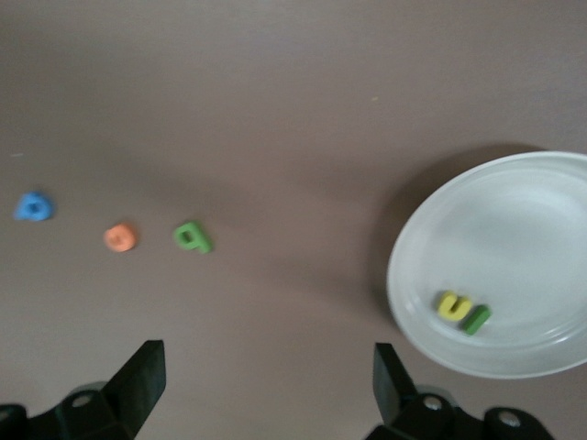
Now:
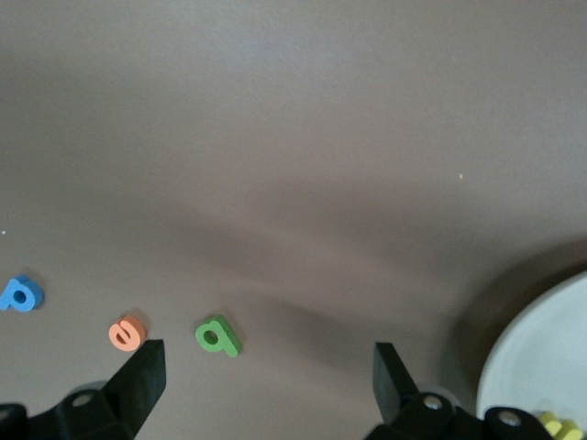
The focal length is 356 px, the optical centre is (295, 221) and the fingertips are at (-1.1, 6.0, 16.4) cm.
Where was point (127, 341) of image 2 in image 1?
[119, 243]
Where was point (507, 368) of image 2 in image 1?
[416, 257]
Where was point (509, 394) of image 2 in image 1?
[420, 278]
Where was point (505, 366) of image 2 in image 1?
[414, 254]
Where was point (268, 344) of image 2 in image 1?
[233, 242]
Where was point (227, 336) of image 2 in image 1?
[201, 236]
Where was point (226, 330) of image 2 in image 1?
[200, 231]
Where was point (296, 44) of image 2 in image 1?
out of view
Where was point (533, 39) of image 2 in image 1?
out of view
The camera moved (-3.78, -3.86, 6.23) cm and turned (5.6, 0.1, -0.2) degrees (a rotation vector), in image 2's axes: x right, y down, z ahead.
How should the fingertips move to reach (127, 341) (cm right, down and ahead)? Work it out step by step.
In image 1: (119, 243)
Lens distortion: small
Corrected for the turn = (119, 243) rotated by (-5.6, -0.1, 0.2) degrees = (116, 278)
Disparity in y = 278 - 341 = -63 px
Pixels from centre = 278 - 221 = 57 px
Depth = (focal length * move down - pixels from centre * move ahead) / disparity = (356 * (-3.86) - 57 * 6.23) / (-63) = (-1374.16 - 355.11) / (-63) = -1729.27 / (-63) = 27.4 cm
Right of the camera ~ -13.1 cm
Down from the camera ~ 9.3 cm
From the fingertips = (right, down, depth) - fingertips = (-13.1, 9.3, 27.4) - (-1.1, 6.0, 16.4) = (-12.0, 3.3, 11.0) cm
Between the fingers? no
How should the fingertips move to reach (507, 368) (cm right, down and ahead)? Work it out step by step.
In image 1: (416, 257)
Lens distortion: small
Corrected for the turn = (416, 257) rotated by (-5.6, -0.1, 0.2) degrees = (417, 293)
Disparity in x = 417 - 507 = -90 px
Pixels from centre = 417 - 295 = 122 px
Depth = (focal length * move right - pixels from centre * move ahead) / disparity = (356 * (-3.78) - 122 * 6.23) / (-90) = (-1345.68 - 760.06) / (-90) = -2105.74 / (-90) = 23.4 cm
Right of the camera ~ 14.1 cm
Down from the camera ~ 9.8 cm
From the fingertips = (right, down, depth) - fingertips = (14.1, 9.8, 23.4) - (-1.1, 6.0, 16.4) = (15.2, 3.8, 7.0) cm
Between the fingers? no
